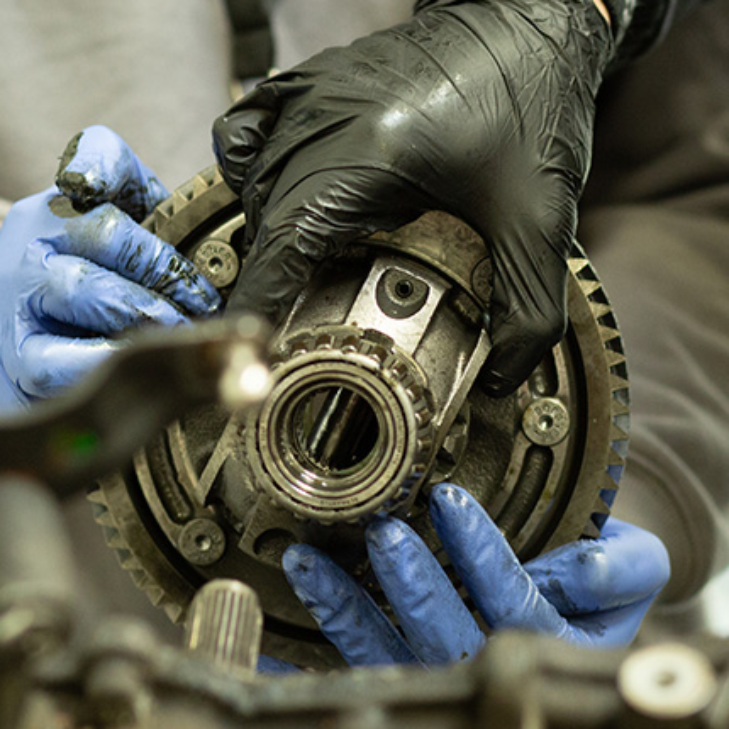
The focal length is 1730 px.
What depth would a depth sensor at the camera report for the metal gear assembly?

Roughly 62.0 centimetres

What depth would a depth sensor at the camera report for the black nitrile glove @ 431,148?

Roughly 60.7 centimetres

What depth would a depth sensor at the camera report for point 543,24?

Roughly 64.1 centimetres

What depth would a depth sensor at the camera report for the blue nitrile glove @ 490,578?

Roughly 60.9 centimetres

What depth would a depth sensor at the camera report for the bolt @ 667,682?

Roughly 43.6 centimetres

